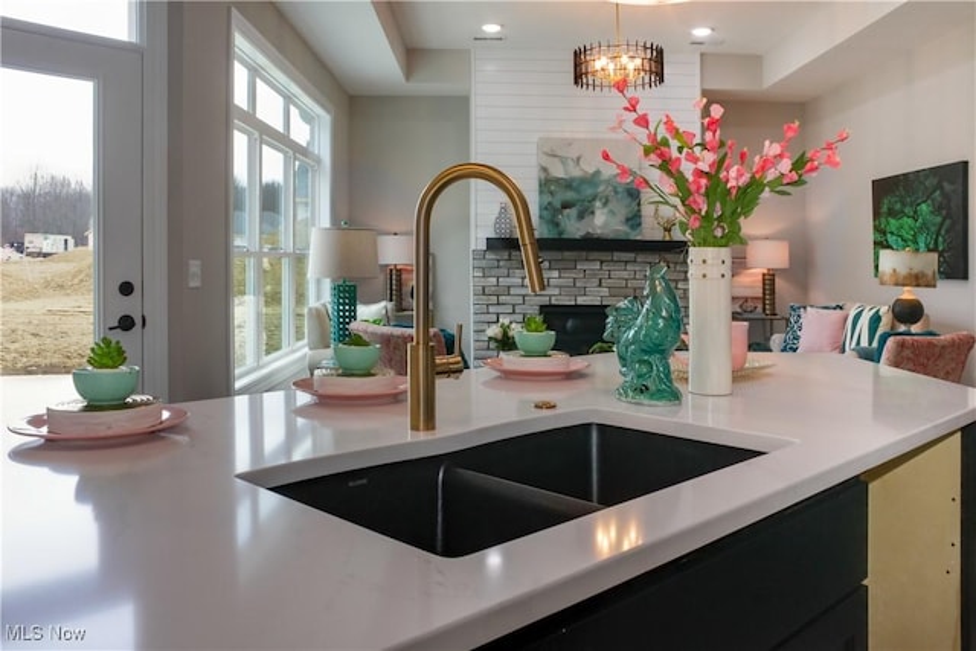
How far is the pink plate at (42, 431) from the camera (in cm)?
108.8
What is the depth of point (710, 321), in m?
1.551
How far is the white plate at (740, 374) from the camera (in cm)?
180.4
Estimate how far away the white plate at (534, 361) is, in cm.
177.4
